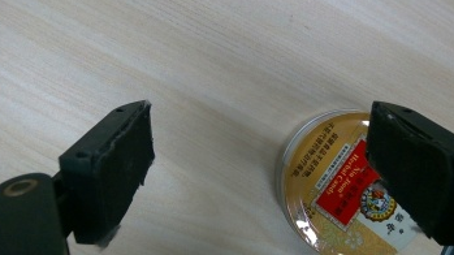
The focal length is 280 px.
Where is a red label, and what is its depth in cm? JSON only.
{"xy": [337, 201], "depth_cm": 12.7}
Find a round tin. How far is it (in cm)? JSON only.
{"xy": [345, 216], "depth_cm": 12.7}
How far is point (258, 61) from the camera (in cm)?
15.2
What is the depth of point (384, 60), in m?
0.157
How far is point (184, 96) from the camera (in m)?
0.149
